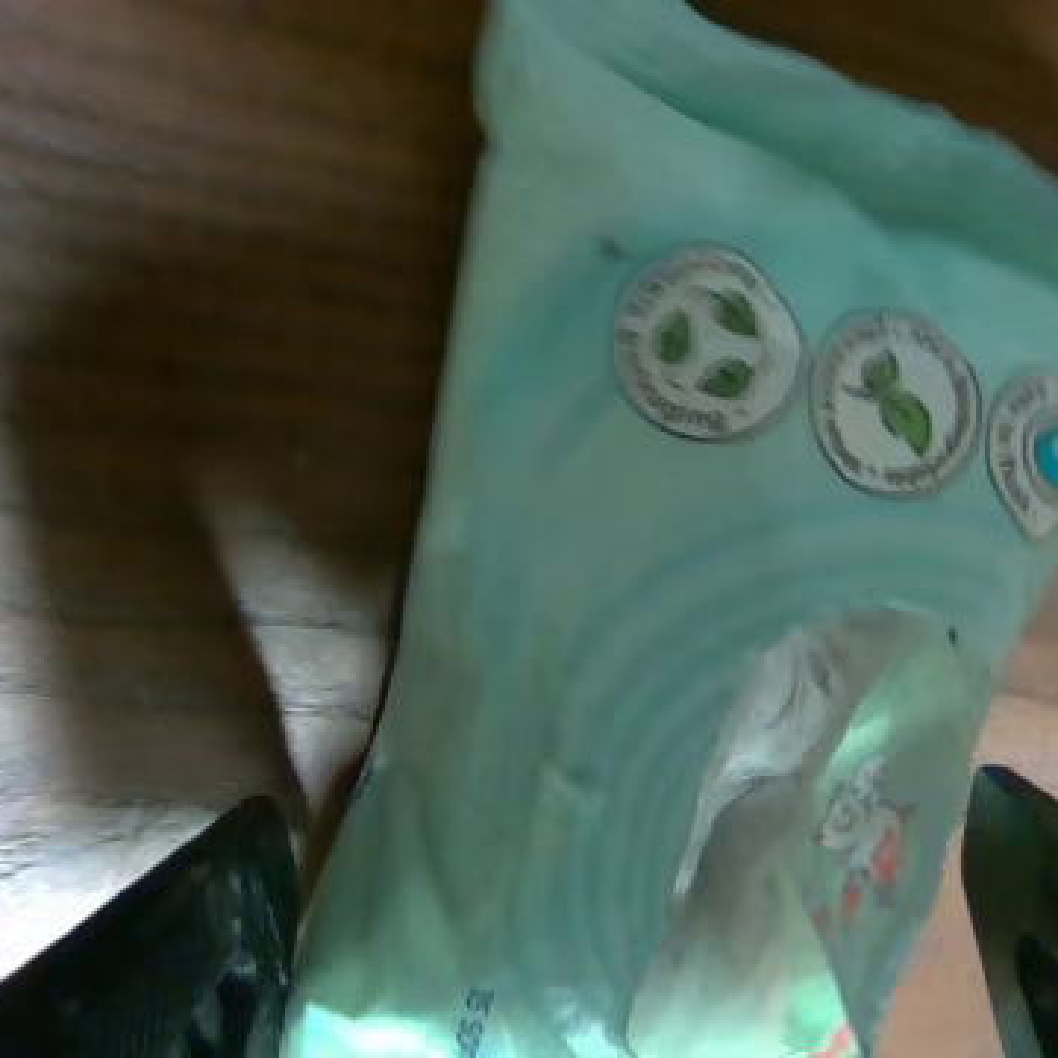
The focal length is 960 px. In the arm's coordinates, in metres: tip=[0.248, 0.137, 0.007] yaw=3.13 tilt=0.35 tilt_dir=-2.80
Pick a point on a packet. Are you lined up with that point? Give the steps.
Packet: pixel (833, 368)
Spot straight below the gripper: (603, 875)
Gap right in the image ≈ 0.016 m
Gap up in the image ≈ 0.050 m
Image right, in the arm's axes = (cos(yaw), sin(yaw)) = (cos(3.13), sin(3.13)) = (-1.000, 0.012)
Image up, in the arm's axes = (-sin(yaw), cos(yaw)) = (-0.012, -1.000)
Move = gap right · image right + gap up · image up = 0.016 · (-1.000, 0.012) + 0.050 · (-0.012, -1.000) = (-0.017, -0.050) m
Target = tip + move = (0.248, 0.137) + (-0.017, -0.050) = (0.231, 0.087) m
Length of the move = √((-0.017)² + (-0.050)²) = 0.053 m
Lined up (within 0.02 m)? 0.053 ≥ 0.02, so no
